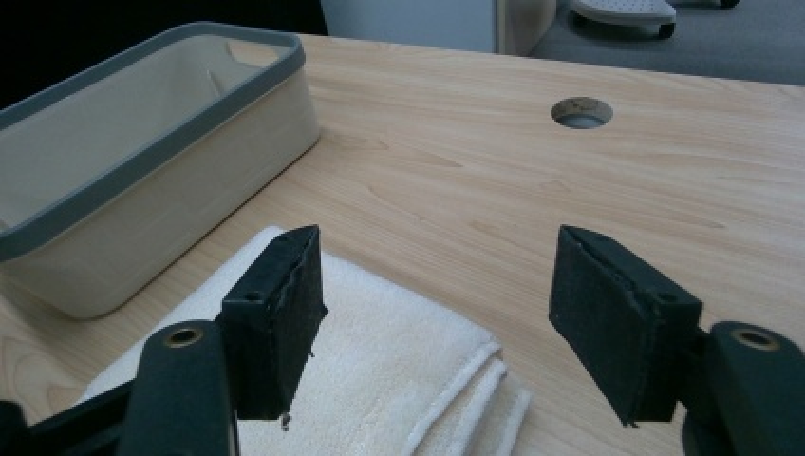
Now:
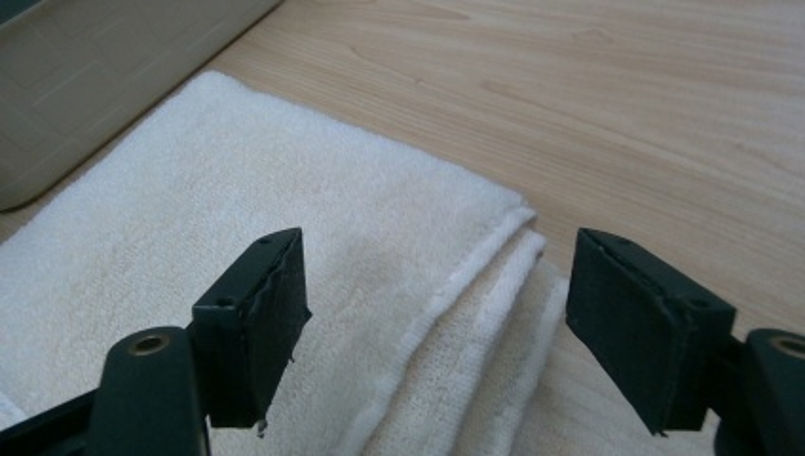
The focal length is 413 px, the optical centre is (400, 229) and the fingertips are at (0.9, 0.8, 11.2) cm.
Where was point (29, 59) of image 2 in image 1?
[136, 209]
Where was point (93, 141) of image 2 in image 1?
[167, 261]
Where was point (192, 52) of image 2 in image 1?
[245, 189]
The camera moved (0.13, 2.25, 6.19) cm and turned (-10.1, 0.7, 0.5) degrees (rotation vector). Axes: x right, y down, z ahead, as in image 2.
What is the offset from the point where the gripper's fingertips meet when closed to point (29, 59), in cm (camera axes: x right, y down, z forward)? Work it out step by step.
In image 1: (136, 209)
Lens distortion: small
Corrected for the turn = (136, 209) rotated by (10.1, -0.7, -0.5) degrees = (122, 137)
Parallax in x = 122 - 29 = 93 px
Pixels from centre = 122 - 400 = -278 px
Depth = (focal length * move right - pixels from centre * move ahead) / parallax = (413 * 0.13 - (-278) * 6.19) / 93 = (53.69 - (-1720.82)) / 93 = 1774.51 / 93 = 19.1 cm
Right of the camera = (x - centre x) * depth / focal length = (29 - 400) * 19.1 / 413 = -17.2 cm
Down from the camera = (y - centre y) * depth / focal length = (59 - 229) * 19.1 / 413 = -7.9 cm
From the fingertips = (right, down, depth) - fingertips = (-17.2, -7.9, 19.1) - (0.9, 0.8, 11.2) = (-18.1, -8.7, 7.9) cm
Between the fingers? no
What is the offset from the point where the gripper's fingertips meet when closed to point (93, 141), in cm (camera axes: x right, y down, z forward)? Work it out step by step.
In image 1: (167, 261)
Lens distortion: small
Corrected for the turn = (167, 261) rotated by (10.1, -0.7, -0.5) degrees = (160, 190)
Parallax in x = 160 - 93 = 67 px
Pixels from centre = 160 - 400 = -240 px
Depth = (focal length * move right - pixels from centre * move ahead) / parallax = (413 * 0.13 - (-240) * 6.19) / 67 = (53.69 - (-1485.6)) / 67 = 1539.29 / 67 = 23.0 cm
Right of the camera: about -17.3 cm
Down from the camera: about -4.9 cm
From the fingertips = (right, down, depth) - fingertips = (-17.3, -4.9, 23.0) - (0.9, 0.8, 11.2) = (-18.2, -5.7, 11.8) cm
Between the fingers? no
